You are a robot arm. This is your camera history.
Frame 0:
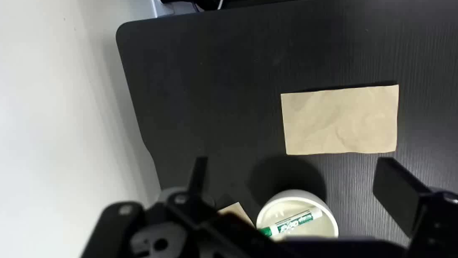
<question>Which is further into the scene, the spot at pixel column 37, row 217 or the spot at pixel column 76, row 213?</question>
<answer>the spot at pixel column 76, row 213</answer>
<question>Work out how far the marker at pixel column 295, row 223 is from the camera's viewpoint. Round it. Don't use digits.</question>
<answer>fifty centimetres</answer>
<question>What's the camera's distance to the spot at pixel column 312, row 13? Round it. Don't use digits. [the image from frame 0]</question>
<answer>forty-two centimetres</answer>
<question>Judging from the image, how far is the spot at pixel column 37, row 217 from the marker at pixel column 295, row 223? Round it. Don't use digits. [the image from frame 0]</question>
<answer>forty-one centimetres</answer>
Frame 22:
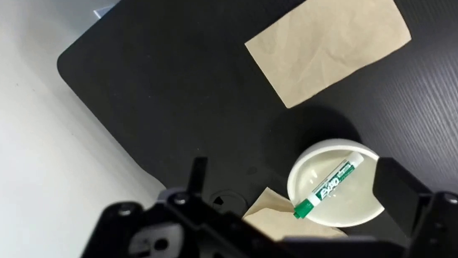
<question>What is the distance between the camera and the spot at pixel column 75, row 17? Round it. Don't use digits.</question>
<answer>sixty-seven centimetres</answer>
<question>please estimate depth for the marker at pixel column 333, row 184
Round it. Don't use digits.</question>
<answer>forty centimetres</answer>
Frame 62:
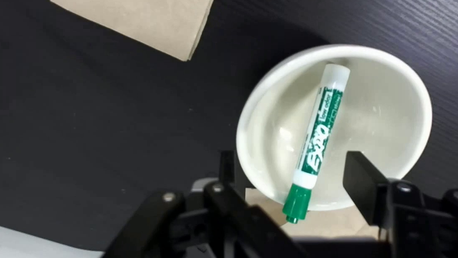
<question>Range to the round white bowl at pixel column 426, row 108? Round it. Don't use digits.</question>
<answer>twenty centimetres</answer>
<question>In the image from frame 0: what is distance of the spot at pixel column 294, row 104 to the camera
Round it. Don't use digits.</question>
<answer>forty-eight centimetres</answer>
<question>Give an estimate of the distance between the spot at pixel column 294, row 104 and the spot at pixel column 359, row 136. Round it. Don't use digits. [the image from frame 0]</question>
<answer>eleven centimetres</answer>
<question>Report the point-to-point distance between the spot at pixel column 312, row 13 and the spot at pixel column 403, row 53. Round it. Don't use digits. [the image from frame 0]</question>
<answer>thirteen centimetres</answer>
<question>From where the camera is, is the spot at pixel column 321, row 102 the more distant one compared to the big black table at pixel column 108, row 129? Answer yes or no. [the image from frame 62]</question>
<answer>no</answer>
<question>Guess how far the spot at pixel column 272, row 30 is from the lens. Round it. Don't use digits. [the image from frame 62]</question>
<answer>twenty-three centimetres</answer>
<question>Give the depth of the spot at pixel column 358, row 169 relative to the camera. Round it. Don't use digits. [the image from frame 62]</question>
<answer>fifteen centimetres</answer>
